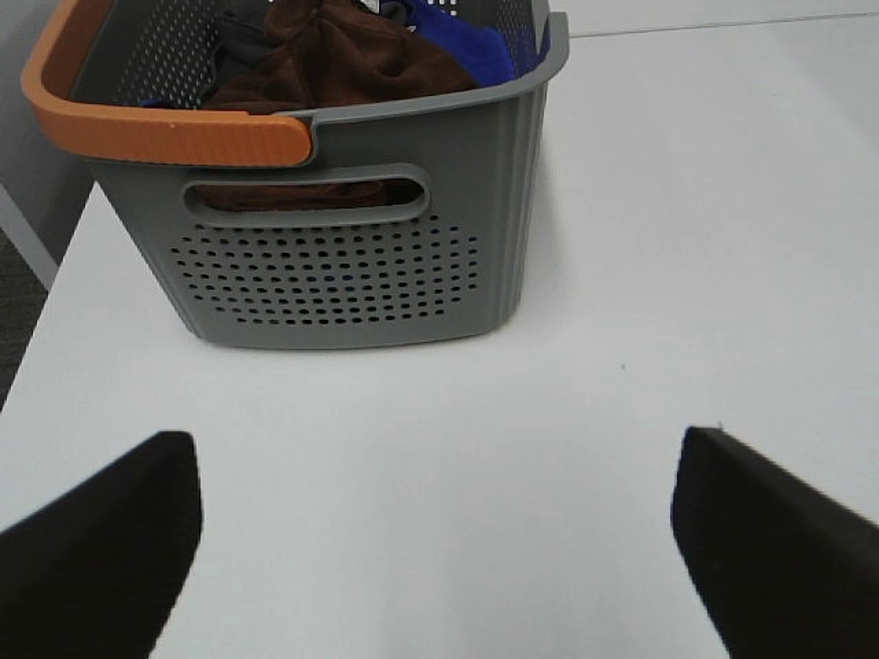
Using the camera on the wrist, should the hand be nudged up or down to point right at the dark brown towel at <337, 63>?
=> Up
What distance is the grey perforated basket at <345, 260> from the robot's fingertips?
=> 26.1 centimetres
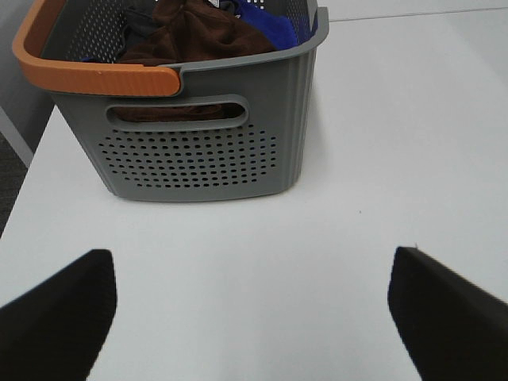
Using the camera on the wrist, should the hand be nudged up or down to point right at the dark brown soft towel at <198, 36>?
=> Up
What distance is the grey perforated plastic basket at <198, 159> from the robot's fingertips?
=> 27.2 centimetres
